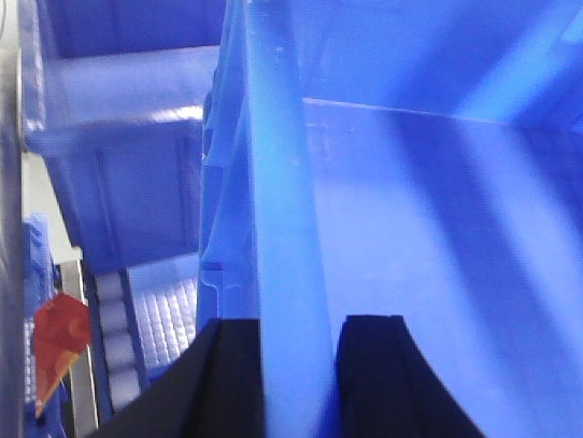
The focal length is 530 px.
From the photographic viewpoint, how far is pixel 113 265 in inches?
22.47

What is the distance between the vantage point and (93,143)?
44.1cm

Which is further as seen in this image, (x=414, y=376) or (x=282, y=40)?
(x=282, y=40)

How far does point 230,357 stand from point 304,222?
4.3 cm

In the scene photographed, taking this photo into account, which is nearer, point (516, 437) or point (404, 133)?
point (516, 437)

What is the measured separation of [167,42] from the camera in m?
0.783

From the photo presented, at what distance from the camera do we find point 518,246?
1.098ft

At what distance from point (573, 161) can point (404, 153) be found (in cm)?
13.3

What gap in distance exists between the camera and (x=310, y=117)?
1.180ft

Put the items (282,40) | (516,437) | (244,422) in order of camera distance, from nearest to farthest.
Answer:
(244,422), (282,40), (516,437)

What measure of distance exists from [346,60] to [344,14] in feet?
0.112

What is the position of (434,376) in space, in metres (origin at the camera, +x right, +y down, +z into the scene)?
(0.024, 0.026, 0.089)

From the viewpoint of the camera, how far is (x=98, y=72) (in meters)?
0.662

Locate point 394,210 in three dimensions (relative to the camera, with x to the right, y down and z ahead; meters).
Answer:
(0.063, -0.005, 0.326)

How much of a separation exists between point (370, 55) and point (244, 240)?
0.485ft

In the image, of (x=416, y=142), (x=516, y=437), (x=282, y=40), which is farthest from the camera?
(x=416, y=142)

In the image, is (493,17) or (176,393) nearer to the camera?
(176,393)

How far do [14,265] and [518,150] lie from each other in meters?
0.410

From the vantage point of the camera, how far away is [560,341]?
0.317 meters

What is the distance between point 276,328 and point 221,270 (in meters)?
0.163

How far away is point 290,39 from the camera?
17.7cm

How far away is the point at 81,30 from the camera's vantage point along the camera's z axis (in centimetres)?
74.2

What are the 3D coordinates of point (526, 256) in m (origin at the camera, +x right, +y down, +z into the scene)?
(0.146, 0.023, 0.333)
